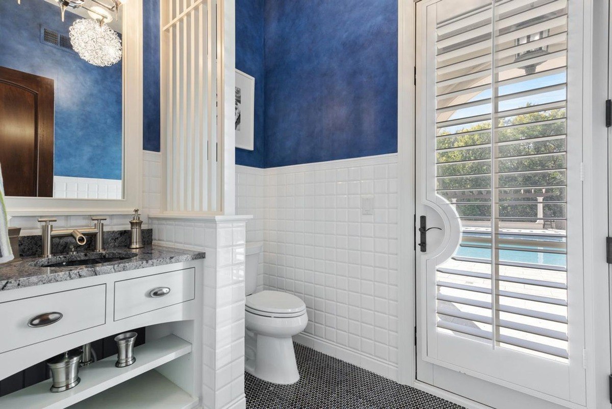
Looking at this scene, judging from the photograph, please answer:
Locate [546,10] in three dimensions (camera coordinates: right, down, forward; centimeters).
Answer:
(115, -92, 137)

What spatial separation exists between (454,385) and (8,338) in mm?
2026

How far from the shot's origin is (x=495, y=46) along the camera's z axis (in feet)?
4.91

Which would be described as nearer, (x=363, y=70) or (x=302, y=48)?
(x=363, y=70)

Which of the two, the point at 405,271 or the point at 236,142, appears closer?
the point at 405,271

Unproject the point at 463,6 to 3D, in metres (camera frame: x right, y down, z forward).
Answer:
(0.88, -1.10, 1.59)

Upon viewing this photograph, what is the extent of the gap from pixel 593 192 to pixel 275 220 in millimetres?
1995

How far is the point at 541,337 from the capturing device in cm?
137

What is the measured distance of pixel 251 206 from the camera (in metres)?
2.46

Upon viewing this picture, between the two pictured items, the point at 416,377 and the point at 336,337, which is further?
the point at 336,337

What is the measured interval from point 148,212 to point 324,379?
5.10ft

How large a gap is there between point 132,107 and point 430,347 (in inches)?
90.1

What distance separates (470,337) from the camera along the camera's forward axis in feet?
5.07

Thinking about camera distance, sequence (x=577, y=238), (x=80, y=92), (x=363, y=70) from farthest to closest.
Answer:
(x=363, y=70), (x=80, y=92), (x=577, y=238)

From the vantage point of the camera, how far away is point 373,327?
6.28 ft

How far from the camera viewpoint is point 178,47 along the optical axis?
5.76 ft

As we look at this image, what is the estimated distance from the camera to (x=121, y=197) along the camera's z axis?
5.64ft

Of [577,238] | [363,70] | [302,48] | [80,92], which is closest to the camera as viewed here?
[577,238]

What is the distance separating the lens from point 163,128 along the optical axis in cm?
187

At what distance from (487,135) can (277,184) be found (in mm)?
1568

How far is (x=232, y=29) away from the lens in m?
1.51

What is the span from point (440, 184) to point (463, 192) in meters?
0.13

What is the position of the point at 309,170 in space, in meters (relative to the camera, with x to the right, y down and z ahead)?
(0.03, -0.27, 2.28)
